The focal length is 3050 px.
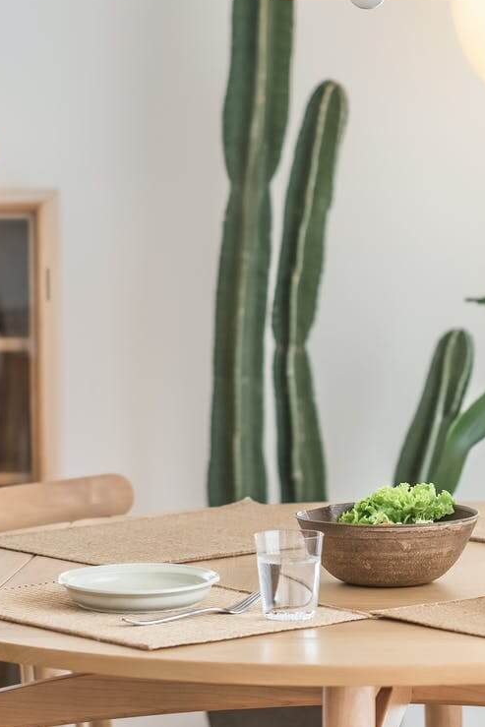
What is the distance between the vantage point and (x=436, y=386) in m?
5.86

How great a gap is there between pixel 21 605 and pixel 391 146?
3282 millimetres

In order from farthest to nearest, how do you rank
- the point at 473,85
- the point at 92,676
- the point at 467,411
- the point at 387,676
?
the point at 473,85, the point at 467,411, the point at 92,676, the point at 387,676

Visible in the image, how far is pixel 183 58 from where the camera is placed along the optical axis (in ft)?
21.5

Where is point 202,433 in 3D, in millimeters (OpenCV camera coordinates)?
(-87, 150, 6573)

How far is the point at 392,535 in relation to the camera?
3.40 meters

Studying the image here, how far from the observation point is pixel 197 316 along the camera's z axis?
259 inches

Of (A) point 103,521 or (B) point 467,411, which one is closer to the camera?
(A) point 103,521

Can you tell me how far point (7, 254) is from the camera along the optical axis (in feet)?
20.0

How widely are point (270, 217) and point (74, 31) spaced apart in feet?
2.82

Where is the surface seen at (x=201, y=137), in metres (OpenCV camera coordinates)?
(-0.09, -0.49, 6.56)

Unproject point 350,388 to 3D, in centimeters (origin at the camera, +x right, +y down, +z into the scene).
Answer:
(23, 5, 650)

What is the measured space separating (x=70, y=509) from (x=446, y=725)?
75 centimetres

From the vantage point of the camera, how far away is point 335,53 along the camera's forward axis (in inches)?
256

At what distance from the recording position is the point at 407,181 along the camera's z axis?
6.51 m

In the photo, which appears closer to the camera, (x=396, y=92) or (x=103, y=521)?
(x=103, y=521)

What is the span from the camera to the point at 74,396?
6.63 metres

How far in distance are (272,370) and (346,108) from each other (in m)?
0.56

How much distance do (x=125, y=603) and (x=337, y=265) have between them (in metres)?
3.30

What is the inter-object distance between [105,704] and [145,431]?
288 cm

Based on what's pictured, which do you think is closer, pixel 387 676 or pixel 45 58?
pixel 387 676

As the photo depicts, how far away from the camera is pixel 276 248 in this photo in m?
6.73

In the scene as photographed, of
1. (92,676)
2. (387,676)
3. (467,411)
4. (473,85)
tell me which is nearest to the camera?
(387,676)
